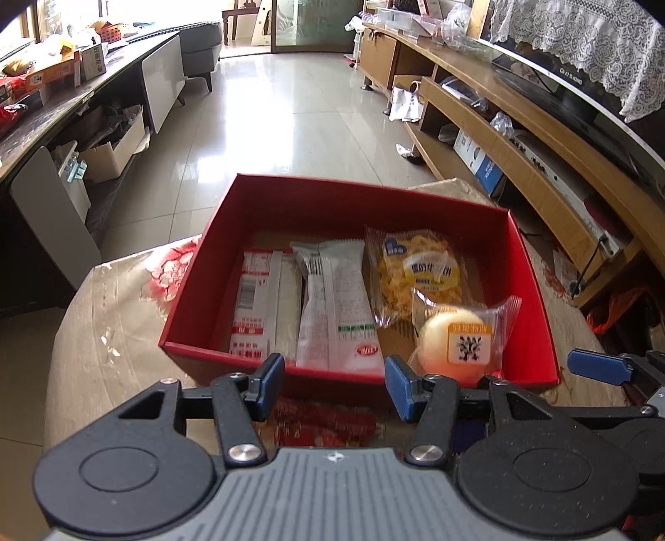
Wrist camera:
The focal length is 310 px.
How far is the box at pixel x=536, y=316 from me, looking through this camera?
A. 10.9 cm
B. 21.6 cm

B

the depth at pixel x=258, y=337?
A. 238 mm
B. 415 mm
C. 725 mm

A

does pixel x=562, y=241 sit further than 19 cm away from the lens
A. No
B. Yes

B

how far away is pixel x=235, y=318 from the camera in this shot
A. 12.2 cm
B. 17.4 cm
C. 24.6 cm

C

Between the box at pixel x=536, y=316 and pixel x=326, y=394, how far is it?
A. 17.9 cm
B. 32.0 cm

A

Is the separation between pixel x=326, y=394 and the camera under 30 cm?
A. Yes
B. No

A

